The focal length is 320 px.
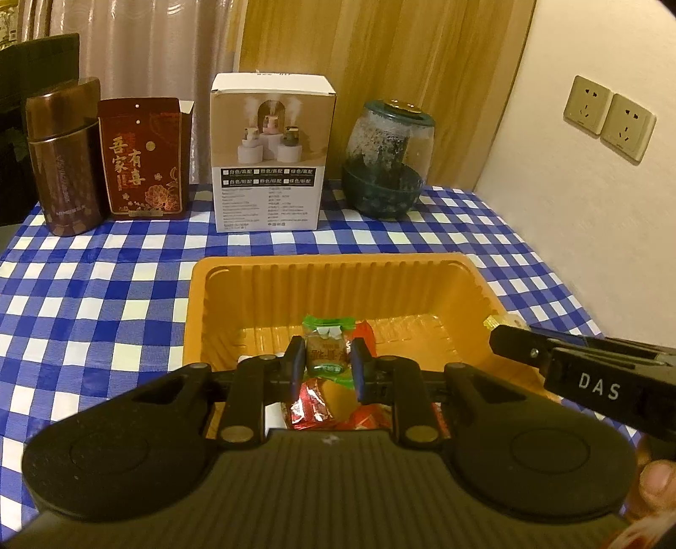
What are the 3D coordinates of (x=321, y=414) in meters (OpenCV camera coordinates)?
(-0.006, 0.109, 0.215)

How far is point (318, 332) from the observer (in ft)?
0.529

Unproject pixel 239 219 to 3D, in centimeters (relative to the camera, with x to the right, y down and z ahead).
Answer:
(-11.2, -5.9, 37.9)

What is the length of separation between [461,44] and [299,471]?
596mm

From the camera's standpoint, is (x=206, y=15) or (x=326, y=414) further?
(x=206, y=15)

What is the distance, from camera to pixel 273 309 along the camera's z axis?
0.928 ft

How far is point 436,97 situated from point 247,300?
0.459m

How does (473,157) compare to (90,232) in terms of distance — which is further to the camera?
(473,157)

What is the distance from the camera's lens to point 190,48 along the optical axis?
901 millimetres

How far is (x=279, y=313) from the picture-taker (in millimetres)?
286

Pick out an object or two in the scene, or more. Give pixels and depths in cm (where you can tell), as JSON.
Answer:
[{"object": "brown tin", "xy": [63, 156]}, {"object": "checked tablecloth", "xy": [105, 287], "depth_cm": 27.5}]

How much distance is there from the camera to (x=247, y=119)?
297 millimetres

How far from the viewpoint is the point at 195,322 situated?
20.4 centimetres

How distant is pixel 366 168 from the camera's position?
1.367ft

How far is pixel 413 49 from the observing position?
0.401m

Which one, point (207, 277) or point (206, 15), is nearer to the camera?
point (207, 277)

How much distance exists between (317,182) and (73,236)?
337mm

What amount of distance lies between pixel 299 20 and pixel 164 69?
949 mm
